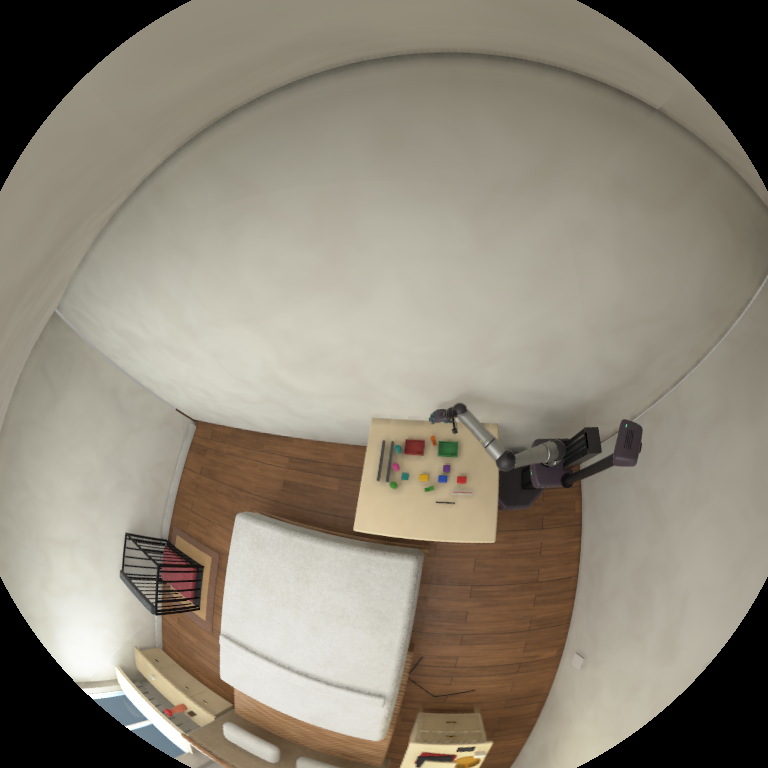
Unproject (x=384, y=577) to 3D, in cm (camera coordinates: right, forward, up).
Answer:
(0.3, 140.8, -130.5)

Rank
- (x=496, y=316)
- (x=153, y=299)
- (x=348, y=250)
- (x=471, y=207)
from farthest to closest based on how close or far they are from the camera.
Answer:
(x=153, y=299) > (x=496, y=316) > (x=348, y=250) > (x=471, y=207)

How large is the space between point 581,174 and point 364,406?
5.290 ft

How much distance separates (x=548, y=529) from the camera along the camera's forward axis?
1.785 m

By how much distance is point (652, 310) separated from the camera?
22.95 inches

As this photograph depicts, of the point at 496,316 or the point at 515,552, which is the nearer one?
the point at 496,316

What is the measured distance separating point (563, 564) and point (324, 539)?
215.8 cm

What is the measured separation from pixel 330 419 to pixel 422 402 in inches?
32.91

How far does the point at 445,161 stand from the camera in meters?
0.430

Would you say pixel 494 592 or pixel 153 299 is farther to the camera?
pixel 494 592

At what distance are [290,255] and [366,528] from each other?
1521 millimetres

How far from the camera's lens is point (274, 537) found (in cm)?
164.8

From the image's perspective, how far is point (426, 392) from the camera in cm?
140.5

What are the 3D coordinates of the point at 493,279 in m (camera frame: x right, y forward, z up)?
(0.340, 0.710, 0.325)

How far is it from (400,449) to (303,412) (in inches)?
33.39

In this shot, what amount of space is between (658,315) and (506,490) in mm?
1720

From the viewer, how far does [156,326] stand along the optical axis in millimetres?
1149

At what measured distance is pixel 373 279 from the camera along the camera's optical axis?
2.598ft

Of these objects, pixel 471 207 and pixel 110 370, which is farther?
pixel 110 370

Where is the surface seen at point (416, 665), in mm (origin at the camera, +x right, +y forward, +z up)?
(292, 1313, -2528)

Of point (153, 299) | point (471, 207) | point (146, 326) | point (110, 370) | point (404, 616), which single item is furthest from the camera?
point (110, 370)

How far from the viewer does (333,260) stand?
739 mm

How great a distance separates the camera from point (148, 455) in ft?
7.344
